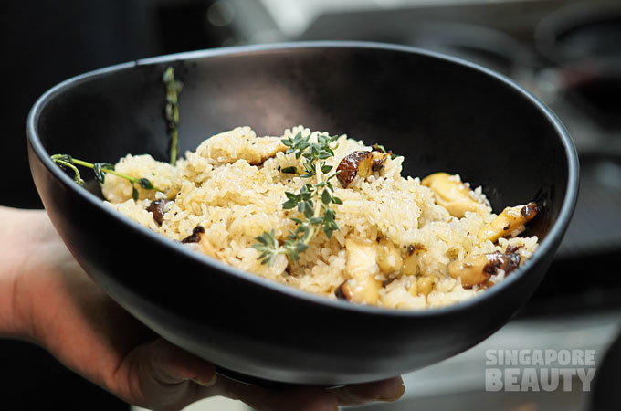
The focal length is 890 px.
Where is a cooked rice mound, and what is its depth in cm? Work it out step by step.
Position in the image: (365, 221)
Endpoints: (106, 177), (522, 261)
Size in the image = sqrt((522 - 106)^2 + (261 - 177)^2) = 424 px
Actual size ≈ 15.6 cm
Distance = focal length * actual size / size in the image = 890 * 15.6 / 424 = 32.7 cm
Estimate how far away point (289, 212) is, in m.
0.322
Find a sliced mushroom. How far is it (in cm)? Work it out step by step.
Position in the image: (240, 147)
Endpoints: (196, 150), (286, 146)
Size in the image = sqrt((286 - 196)^2 + (150 - 146)^2) = 90 px
Actual size ≈ 3.6 cm
Distance = focal length * actual size / size in the image = 890 * 3.6 / 90 = 35.6 cm
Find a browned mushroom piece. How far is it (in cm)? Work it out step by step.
Position in the image: (482, 268)
Endpoints: (448, 274), (519, 259)
Size in the image = sqrt((519 - 448)^2 + (274 - 259)^2) = 73 px
Actual size ≈ 2.5 cm
Distance = focal length * actual size / size in the image = 890 * 2.5 / 73 = 30.5 cm
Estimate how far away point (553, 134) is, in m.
0.342
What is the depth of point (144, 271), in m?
0.282
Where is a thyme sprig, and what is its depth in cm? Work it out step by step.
Position in the image: (305, 199)
Endpoints: (289, 258), (325, 134)
Size in the image = sqrt((325 - 289)^2 + (258 - 134)^2) = 129 px
Actual size ≈ 4.6 cm
Distance = focal length * actual size / size in the image = 890 * 4.6 / 129 = 31.7 cm
